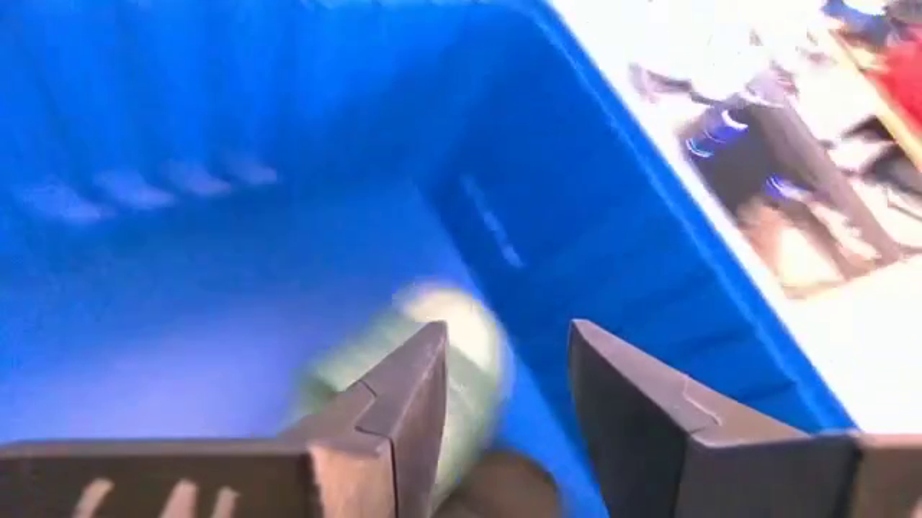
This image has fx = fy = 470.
Looking down the gripper's axis, how far ahead of the tips is the green slide at (x=471, y=392) in cm? 15.9 cm
The green slide at (x=471, y=392) is the target. How far do I shift sideways and vertically to align in cm? left 0.9 cm, then down 13.1 cm
